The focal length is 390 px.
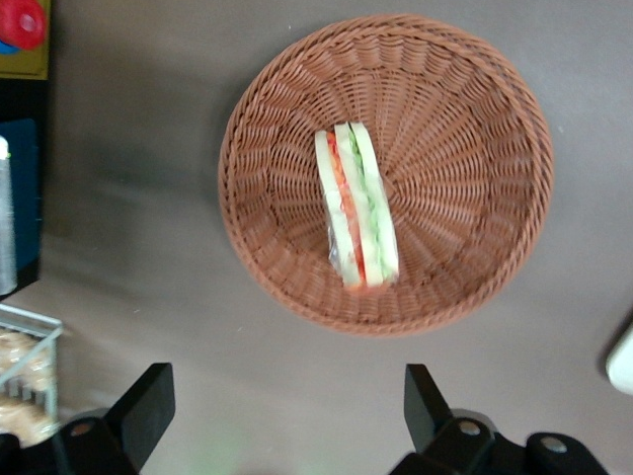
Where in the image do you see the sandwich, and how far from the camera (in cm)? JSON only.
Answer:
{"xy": [355, 206], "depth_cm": 32.4}

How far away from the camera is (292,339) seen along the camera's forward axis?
494 mm

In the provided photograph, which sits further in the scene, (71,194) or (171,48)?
(71,194)

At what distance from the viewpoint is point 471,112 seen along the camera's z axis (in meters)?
0.358

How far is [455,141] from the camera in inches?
14.51

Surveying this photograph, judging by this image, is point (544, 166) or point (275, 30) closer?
point (544, 166)

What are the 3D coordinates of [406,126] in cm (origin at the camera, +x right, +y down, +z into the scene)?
(8.4, -10.4, 36.5)

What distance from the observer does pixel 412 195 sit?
0.391 m

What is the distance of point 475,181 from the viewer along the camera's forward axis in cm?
38.1

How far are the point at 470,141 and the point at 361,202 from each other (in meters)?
0.131

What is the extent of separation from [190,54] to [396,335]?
0.343 m

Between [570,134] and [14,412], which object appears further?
[14,412]

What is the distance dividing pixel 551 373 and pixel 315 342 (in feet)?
0.947

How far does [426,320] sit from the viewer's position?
39.2cm

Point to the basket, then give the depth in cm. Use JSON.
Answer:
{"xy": [500, 248], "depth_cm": 36.9}

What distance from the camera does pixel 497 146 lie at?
0.355 m

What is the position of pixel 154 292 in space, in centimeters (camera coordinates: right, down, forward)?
(-20.2, 6.8, 49.0)

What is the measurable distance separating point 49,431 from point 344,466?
1.417ft

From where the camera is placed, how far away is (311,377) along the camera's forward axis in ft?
1.685
